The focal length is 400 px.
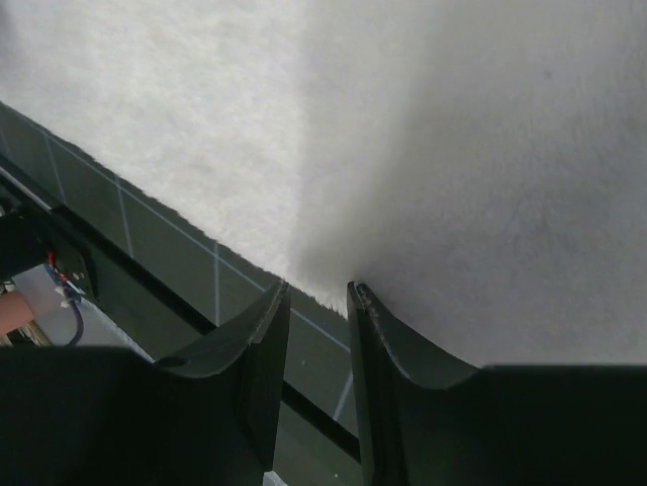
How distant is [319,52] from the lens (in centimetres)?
11.7

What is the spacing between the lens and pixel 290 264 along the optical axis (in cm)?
17.3

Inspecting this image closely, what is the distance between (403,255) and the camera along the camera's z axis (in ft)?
0.455

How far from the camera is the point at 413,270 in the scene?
0.458 feet

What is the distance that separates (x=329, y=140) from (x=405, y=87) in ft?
0.104

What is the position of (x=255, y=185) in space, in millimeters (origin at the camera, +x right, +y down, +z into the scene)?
(-28, -23, 159)

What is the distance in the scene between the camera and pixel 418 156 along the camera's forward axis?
0.390ft

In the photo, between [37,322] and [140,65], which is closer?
[140,65]

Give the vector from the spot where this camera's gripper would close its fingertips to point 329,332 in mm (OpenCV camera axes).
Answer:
(5, 31, 67)

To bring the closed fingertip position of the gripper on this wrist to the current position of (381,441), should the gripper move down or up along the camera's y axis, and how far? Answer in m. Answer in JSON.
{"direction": "down", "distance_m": 0.017}

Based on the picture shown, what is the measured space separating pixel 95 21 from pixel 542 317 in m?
0.215

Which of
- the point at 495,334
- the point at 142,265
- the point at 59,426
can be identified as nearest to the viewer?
the point at 59,426

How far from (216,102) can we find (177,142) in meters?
0.036

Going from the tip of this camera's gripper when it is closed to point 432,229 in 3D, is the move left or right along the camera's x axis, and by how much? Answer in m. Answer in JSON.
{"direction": "right", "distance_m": 0.037}

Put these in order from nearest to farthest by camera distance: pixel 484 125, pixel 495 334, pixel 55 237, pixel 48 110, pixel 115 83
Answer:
pixel 484 125 < pixel 495 334 < pixel 115 83 < pixel 48 110 < pixel 55 237

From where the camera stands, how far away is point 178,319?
0.330 metres

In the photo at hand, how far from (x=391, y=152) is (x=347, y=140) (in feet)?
0.051

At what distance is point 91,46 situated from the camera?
0.184 m

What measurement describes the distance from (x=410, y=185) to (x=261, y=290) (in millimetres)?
139

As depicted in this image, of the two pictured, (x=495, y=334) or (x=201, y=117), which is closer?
(x=495, y=334)

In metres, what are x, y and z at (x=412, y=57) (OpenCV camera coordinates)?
(0.023, -0.049, 0.105)

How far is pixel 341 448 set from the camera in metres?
0.264

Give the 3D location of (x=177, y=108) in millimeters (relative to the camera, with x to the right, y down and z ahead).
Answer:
(-62, -56, 166)

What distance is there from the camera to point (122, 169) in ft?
0.685

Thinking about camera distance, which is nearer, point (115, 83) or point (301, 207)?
point (301, 207)

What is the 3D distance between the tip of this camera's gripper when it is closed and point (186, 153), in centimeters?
8.5
